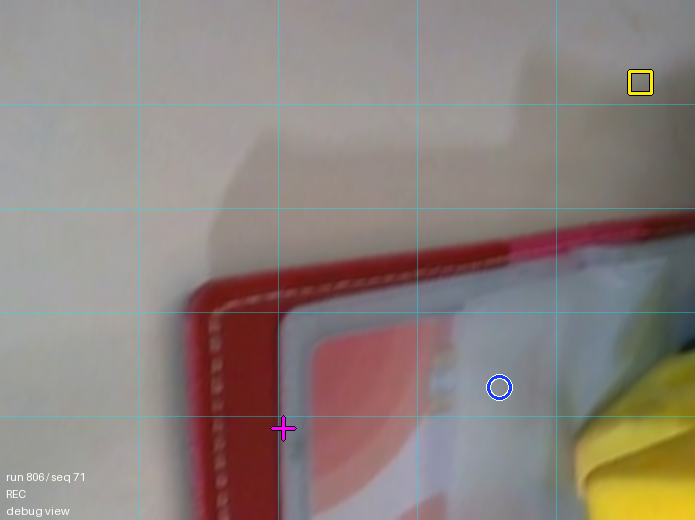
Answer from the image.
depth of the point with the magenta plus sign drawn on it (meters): 0.12
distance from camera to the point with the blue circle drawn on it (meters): 0.14
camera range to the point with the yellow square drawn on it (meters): 0.15
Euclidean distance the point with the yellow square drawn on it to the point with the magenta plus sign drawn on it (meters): 0.10
